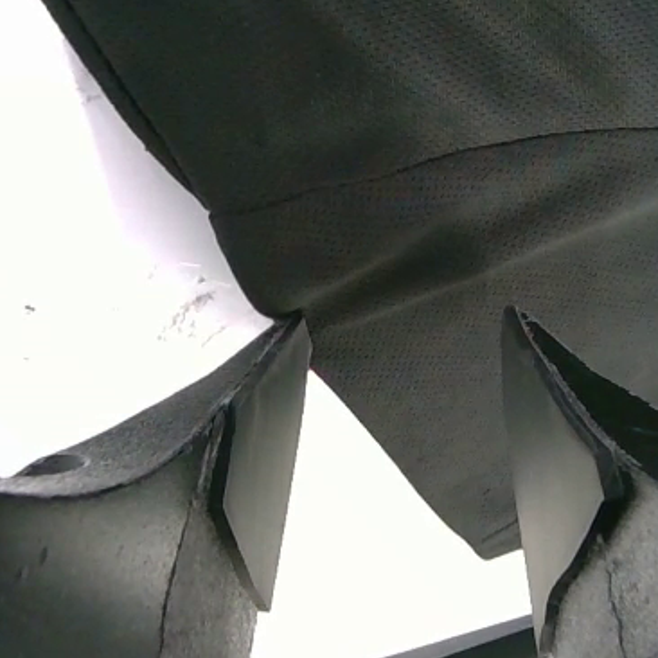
Does the TCP fall short of the fabric at (613, 71) after 3 inches along its heading?
Nope.
which way to nudge the arm for the fabric at (613, 71), left or right
Right.
